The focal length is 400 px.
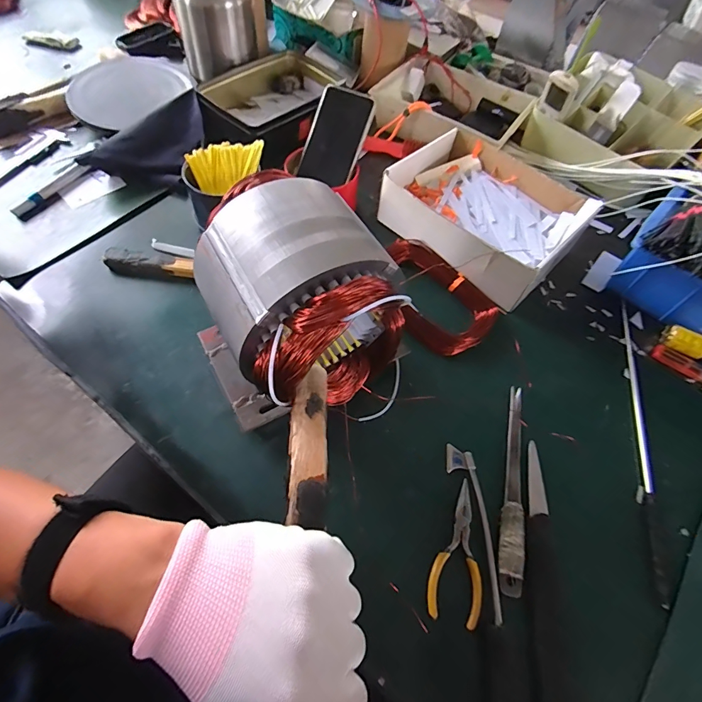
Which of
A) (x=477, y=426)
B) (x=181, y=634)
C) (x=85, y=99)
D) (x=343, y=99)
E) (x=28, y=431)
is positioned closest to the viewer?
(x=181, y=634)

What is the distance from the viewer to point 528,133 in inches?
27.95

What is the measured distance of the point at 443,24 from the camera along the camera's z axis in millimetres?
817

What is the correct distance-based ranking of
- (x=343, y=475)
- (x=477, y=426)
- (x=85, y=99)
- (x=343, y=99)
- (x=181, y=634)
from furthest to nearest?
1. (x=85, y=99)
2. (x=343, y=99)
3. (x=477, y=426)
4. (x=343, y=475)
5. (x=181, y=634)

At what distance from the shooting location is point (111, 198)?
0.573 m

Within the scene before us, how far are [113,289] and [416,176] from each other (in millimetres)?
446

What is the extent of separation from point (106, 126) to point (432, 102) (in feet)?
1.853

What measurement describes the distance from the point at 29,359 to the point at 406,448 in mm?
1339

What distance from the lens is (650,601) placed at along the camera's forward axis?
0.354 m

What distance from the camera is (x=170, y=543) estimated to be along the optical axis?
0.737ft

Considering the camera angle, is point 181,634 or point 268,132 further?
point 268,132

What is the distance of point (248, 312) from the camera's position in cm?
28.3

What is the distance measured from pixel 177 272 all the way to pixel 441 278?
1.127 ft

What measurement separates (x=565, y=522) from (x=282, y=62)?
0.820 m

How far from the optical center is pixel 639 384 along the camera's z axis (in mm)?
483

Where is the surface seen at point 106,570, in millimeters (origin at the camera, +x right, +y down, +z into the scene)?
(-133, 120, 216)

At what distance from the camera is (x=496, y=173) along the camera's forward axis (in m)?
0.594

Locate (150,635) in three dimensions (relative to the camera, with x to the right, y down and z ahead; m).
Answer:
(-0.102, 0.144, 0.201)

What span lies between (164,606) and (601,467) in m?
0.430

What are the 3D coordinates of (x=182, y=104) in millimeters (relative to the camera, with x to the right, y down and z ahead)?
(-258, -377, 605)

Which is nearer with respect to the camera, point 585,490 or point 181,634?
point 181,634

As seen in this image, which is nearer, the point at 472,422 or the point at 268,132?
the point at 472,422

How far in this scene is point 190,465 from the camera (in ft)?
1.324
